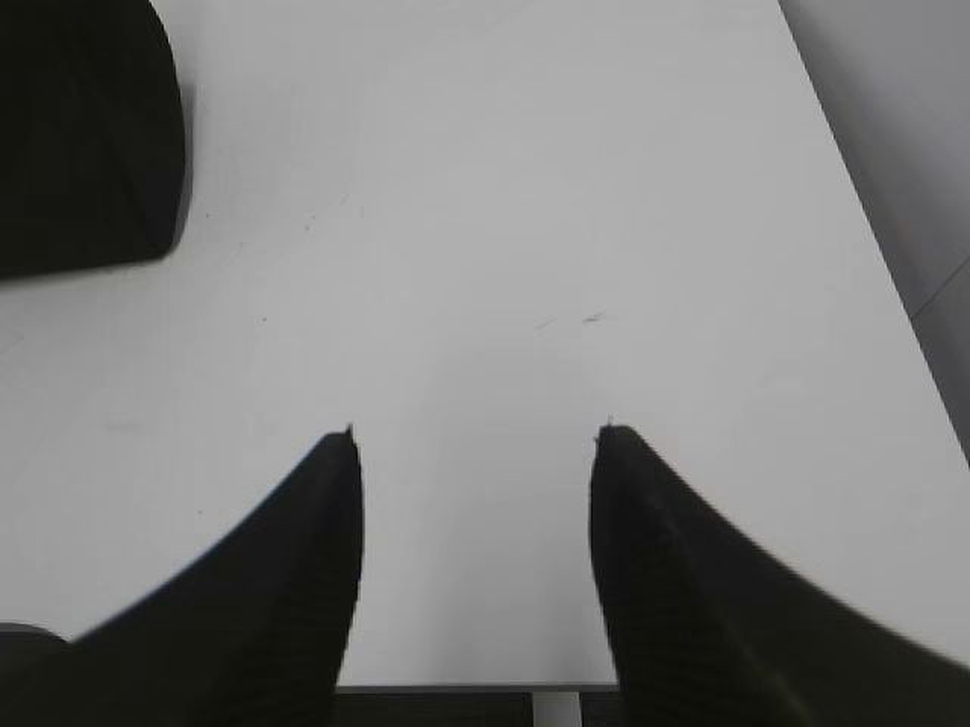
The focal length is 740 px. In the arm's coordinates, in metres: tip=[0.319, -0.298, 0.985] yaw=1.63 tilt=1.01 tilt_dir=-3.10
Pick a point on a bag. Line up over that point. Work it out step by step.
Bag: pixel (82, 138)
Spot straight below the gripper: (454, 703)
Gap right in the image ≈ -0.175 m
Gap up in the image ≈ 0.224 m
Image right, in the arm's axes = (cos(yaw), sin(yaw)) = (cos(1.63), sin(1.63)) = (-0.059, 0.998)
Image up, in the arm's axes = (-sin(yaw), cos(yaw)) = (-0.998, -0.059)
Move = gap right * image right + gap up * image up = -0.175 * (-0.059, 0.998) + 0.224 * (-0.998, -0.059) = (-0.213, -0.188) m
Goal = tip + move = (0.319, -0.298) + (-0.213, -0.188) = (0.106, -0.486) m
Distance to move = sqrt((-0.213)^2 + (-0.188)^2) = 0.284 m
Lined up before moving (within 0.02 m)? 0.284 >= 0.02, so no
